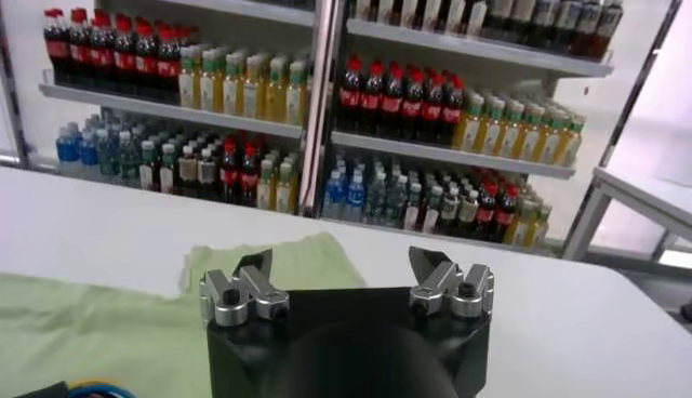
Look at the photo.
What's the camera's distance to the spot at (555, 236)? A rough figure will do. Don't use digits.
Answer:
One hundred forty-six centimetres
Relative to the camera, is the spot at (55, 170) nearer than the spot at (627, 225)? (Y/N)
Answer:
Y
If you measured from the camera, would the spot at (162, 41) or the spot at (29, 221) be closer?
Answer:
The spot at (29, 221)
